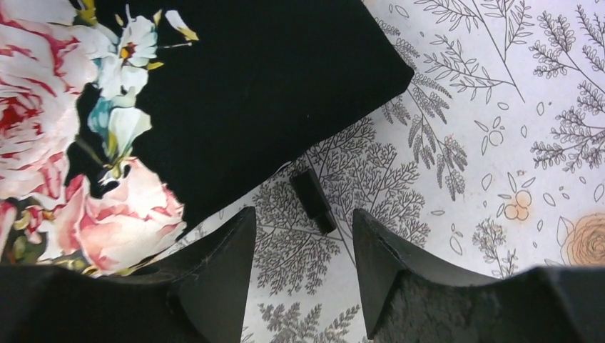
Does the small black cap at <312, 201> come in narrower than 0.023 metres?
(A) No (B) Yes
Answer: B
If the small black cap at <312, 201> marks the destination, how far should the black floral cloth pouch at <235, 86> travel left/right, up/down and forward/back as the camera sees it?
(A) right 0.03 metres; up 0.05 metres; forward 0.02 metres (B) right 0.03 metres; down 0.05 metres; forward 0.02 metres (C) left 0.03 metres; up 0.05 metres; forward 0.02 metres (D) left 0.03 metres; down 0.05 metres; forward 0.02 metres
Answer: B
